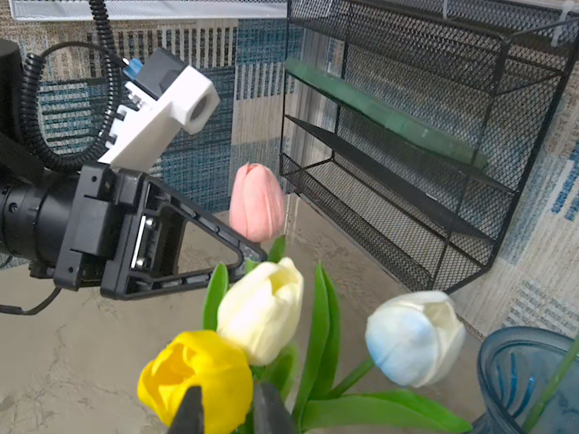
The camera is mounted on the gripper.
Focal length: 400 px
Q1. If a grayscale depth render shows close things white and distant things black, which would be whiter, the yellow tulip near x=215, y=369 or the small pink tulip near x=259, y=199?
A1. the yellow tulip

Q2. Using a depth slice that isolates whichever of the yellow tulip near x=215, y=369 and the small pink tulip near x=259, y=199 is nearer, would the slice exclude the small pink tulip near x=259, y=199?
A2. yes

